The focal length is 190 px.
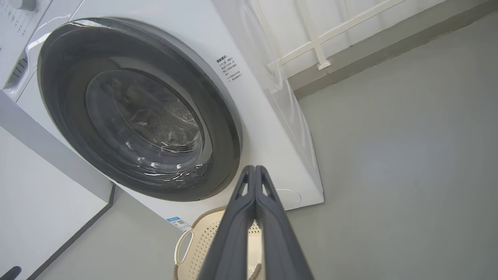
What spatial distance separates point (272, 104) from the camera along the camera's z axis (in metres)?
0.38

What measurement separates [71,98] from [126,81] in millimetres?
139

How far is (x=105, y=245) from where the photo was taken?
1.06 metres

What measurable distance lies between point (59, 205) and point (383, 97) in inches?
80.96

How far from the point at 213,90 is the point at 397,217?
1.590ft

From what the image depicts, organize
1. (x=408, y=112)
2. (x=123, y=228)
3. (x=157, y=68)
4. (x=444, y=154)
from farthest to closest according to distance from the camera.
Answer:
(x=123, y=228)
(x=408, y=112)
(x=444, y=154)
(x=157, y=68)

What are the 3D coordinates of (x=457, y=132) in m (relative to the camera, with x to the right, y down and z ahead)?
(0.565, -0.019, 0.485)

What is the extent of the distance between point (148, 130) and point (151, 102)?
95 millimetres

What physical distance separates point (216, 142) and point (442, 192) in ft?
1.68

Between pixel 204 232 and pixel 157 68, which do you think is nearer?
pixel 157 68

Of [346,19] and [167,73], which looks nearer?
[167,73]

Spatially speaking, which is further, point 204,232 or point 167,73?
point 204,232

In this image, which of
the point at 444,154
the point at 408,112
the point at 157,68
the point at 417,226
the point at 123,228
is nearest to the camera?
the point at 157,68

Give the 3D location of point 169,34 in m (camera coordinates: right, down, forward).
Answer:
(-0.133, -0.178, 0.316)

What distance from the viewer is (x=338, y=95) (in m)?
0.93

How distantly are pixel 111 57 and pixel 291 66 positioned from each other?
935 mm

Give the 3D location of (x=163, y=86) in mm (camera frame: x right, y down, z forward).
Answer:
(-175, -108, 387)

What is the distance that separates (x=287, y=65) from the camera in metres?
1.08

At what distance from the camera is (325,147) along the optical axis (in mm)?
715

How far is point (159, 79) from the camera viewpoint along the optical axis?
342mm

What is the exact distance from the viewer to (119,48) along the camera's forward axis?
1.030 ft

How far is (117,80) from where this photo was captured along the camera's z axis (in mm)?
391

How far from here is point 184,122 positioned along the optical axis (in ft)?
1.53
